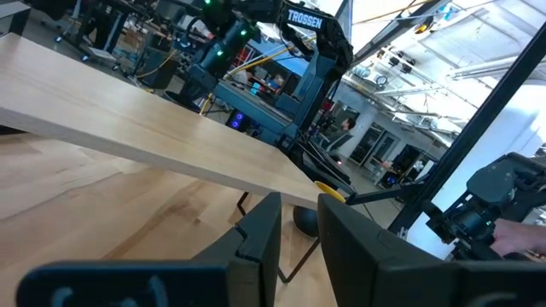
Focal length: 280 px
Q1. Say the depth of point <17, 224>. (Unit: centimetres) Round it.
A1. Around 28 cm.

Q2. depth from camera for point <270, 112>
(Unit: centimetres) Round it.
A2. Close to 135 cm.

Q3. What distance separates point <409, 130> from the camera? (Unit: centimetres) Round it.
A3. Depth: 448 cm.

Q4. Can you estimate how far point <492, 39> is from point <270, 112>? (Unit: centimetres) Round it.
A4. About 351 cm, straight-line.

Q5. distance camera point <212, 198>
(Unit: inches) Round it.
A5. The camera is 21 in from point <212, 198>.

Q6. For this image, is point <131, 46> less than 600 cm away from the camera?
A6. yes

